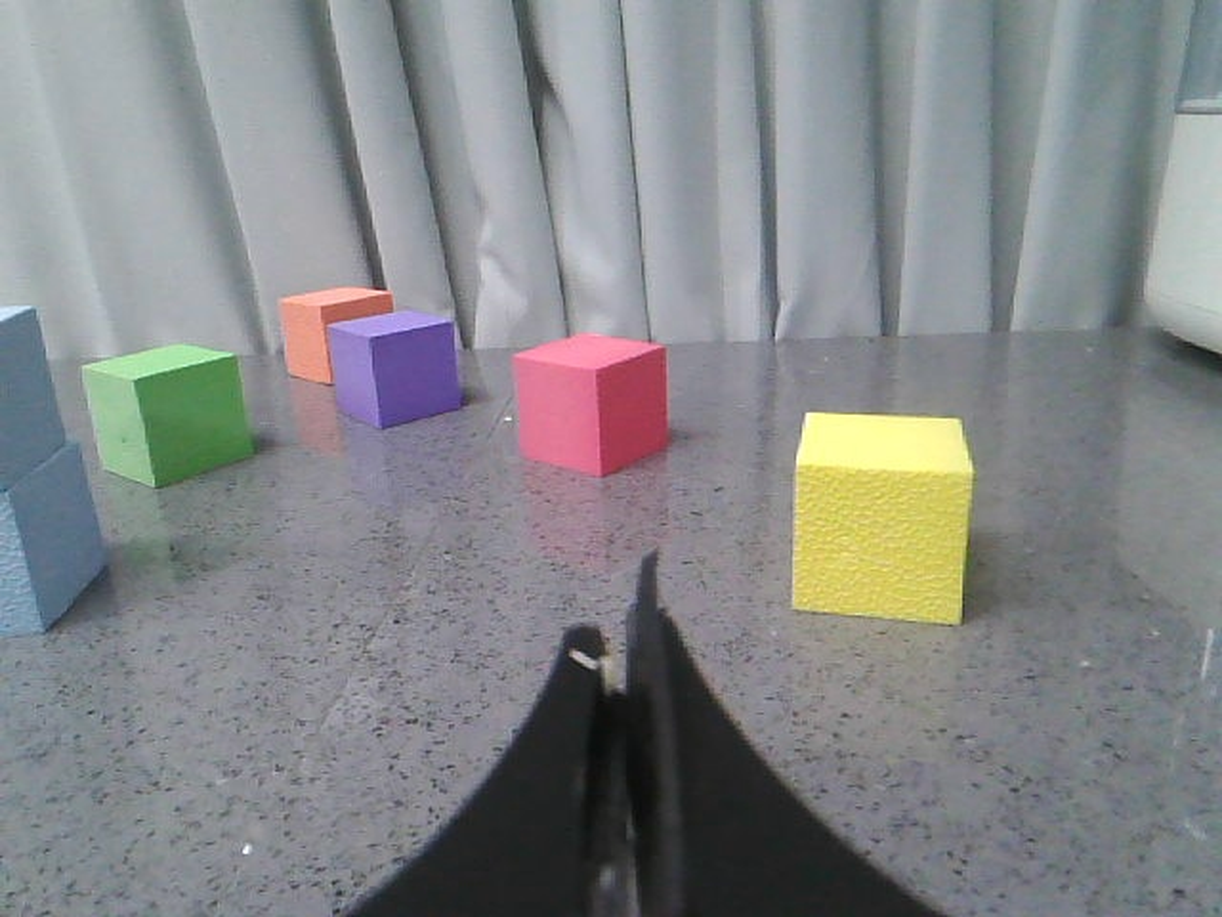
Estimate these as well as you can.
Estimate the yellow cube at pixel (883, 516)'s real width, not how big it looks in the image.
The yellow cube at pixel (883, 516) has a width of 59 mm.
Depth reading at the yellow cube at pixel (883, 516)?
Looking through the camera, the yellow cube at pixel (883, 516) is about 334 mm away.
